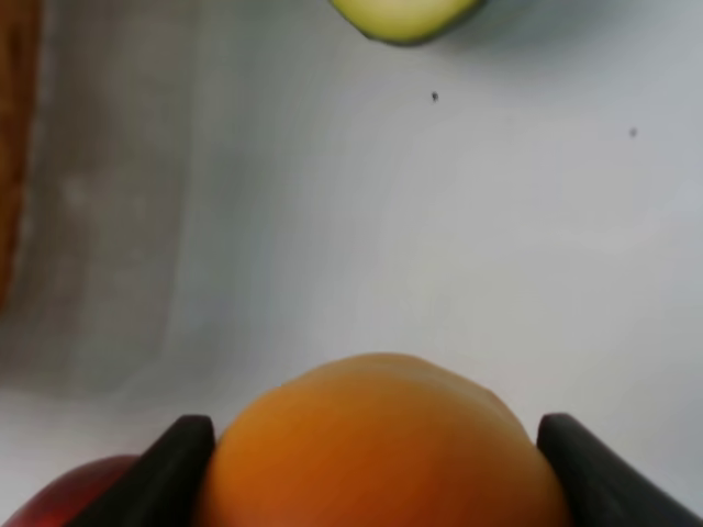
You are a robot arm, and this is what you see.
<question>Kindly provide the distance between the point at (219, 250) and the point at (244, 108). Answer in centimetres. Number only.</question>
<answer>5.0</answer>
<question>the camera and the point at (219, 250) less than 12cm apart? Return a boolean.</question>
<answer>false</answer>
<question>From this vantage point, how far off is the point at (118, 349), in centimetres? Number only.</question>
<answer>24.5</answer>
